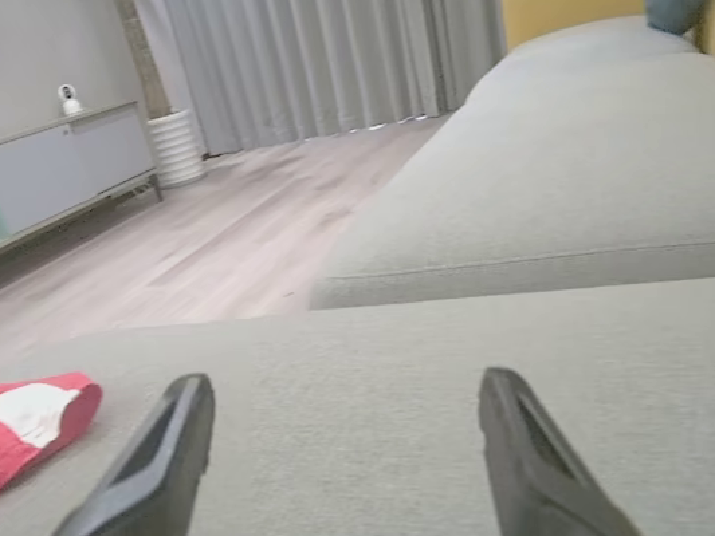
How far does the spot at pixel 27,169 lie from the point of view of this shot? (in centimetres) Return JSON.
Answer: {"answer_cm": 257.0}
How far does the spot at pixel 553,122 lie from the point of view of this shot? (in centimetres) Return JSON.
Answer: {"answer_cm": 97.3}
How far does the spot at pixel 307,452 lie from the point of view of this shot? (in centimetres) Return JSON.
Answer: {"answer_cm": 31.6}
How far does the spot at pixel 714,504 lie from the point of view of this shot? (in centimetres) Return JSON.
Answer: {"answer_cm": 22.8}
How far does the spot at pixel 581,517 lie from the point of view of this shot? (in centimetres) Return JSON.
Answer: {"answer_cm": 7.5}
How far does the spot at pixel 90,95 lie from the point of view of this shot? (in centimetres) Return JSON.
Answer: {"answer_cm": 338.0}
